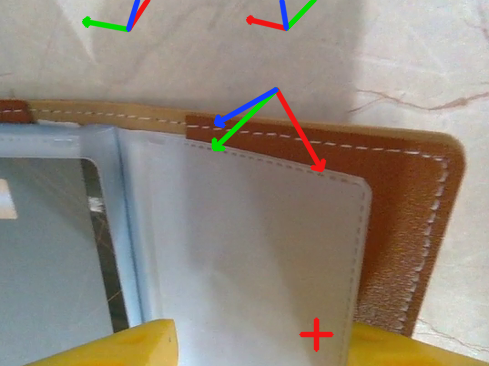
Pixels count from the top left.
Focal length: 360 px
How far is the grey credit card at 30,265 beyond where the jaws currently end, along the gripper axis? It's 1.0 cm.
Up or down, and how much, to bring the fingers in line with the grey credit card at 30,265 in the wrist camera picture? Should be 1.5 cm up.
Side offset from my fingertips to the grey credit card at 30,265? Should be 5.9 cm left.
